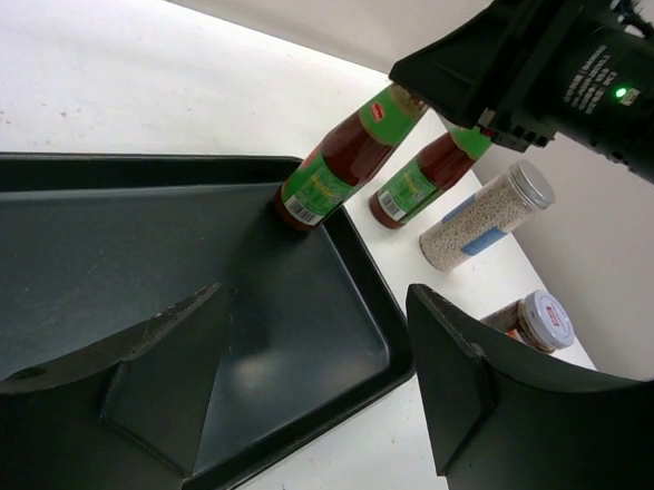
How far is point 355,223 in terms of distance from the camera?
0.482 meters

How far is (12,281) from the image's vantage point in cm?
25.5

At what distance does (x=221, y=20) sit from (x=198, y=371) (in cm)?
53.3

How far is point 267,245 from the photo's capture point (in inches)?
15.31

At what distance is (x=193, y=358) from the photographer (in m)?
0.115

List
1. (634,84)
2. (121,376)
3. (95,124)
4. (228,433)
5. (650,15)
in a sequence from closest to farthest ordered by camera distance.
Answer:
(121,376) → (634,84) → (228,433) → (95,124) → (650,15)

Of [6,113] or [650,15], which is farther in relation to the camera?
[650,15]

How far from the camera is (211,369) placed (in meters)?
0.131

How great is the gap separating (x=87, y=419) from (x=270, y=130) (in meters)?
0.442

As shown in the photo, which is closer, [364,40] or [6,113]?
[6,113]

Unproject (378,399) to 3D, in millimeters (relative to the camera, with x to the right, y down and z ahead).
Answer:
(44, 133, 372)

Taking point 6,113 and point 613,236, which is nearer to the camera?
point 6,113

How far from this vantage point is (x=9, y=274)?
0.255 m

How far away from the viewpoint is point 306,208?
0.380m

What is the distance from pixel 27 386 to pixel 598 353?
2.641ft

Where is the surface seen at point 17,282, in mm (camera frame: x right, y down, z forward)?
(-183, 22, 256)

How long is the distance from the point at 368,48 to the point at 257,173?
44.2 cm

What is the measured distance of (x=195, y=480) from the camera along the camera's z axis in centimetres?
25.4

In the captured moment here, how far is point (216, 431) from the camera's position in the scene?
10.89 inches

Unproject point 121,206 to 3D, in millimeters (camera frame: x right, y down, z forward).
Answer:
(-153, -29, 323)

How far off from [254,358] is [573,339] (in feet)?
1.049

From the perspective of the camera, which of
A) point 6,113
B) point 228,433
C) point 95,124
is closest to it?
point 228,433

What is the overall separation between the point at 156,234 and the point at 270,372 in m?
0.134
